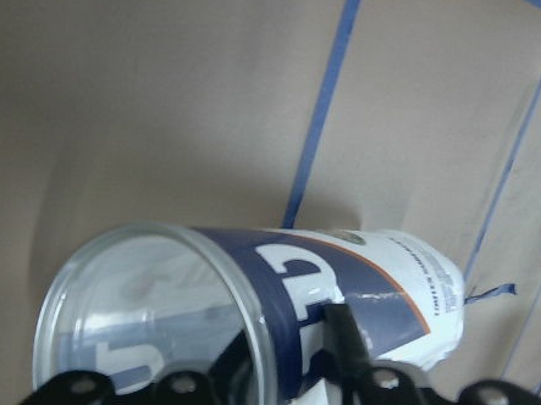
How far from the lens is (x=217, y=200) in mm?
237

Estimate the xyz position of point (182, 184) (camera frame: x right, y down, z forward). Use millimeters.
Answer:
(-34, -7, 221)

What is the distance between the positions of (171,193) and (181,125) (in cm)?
2.7

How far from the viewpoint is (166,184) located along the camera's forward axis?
21.5cm

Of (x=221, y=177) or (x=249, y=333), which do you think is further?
(x=221, y=177)

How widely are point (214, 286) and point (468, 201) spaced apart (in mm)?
271

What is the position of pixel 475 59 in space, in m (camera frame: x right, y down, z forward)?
(0.126, -0.088, 0.352)

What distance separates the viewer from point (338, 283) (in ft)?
0.571

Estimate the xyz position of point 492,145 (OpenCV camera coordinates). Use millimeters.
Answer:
(160, -41, 414)

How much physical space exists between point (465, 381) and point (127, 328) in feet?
1.518

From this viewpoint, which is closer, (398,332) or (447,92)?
(398,332)

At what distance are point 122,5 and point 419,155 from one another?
218 mm

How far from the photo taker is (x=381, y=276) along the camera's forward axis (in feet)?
0.648

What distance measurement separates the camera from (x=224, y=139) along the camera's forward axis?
228 mm

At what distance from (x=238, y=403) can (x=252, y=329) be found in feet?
0.063

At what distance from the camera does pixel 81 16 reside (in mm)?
169

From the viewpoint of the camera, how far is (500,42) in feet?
1.201

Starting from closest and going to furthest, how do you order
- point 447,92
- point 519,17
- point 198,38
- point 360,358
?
point 360,358
point 198,38
point 447,92
point 519,17

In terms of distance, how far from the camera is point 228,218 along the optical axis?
0.246 m

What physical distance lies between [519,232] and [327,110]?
32.7 centimetres

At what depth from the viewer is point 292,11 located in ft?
0.757

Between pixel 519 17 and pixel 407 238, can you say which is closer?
pixel 407 238

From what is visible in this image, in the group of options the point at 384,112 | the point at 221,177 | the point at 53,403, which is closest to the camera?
the point at 53,403
